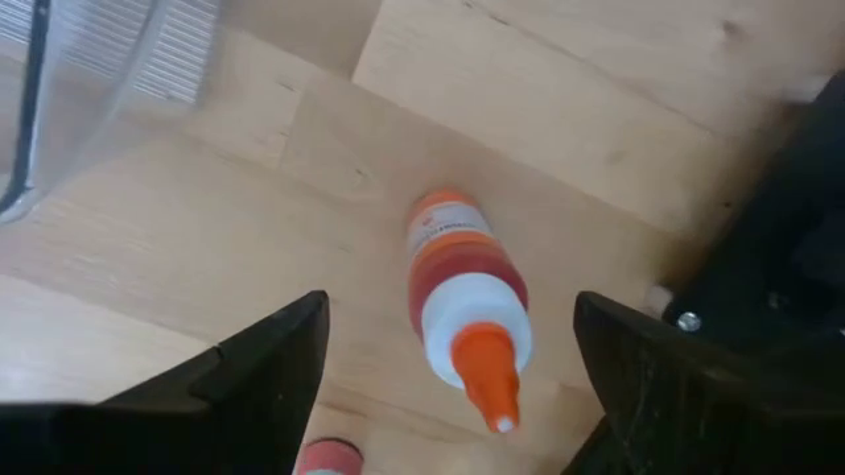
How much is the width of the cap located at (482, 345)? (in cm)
~1.1cm
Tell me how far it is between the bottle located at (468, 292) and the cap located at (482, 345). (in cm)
~1.5cm
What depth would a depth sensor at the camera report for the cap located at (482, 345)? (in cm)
~9.6cm
